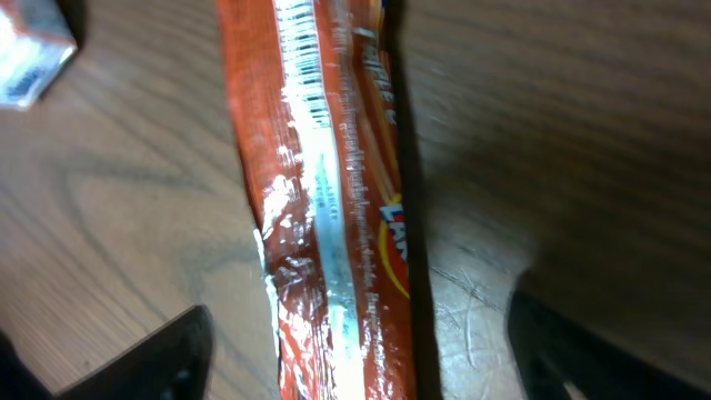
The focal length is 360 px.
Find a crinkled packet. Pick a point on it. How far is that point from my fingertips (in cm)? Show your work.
Where the fingertips would meet: pixel (351, 330), depth ~ 9.5 cm
Crinkled packet: pixel (307, 61), depth ~ 8.5 cm
Forward = object depth - fingertip depth = 8.5 - 9.5 = -1.0 cm
Right of the fingertips ~ -1.0 cm
Down from the fingertips ~ -6.7 cm
Total distance = sqrt(forward**2 + right**2 + down**2) = sqrt((-1.0)**2 + (-1.0)**2 + (-6.7)**2) = 6.8 cm
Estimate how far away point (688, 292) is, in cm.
7.8
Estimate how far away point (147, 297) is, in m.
0.168
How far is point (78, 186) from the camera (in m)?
0.176
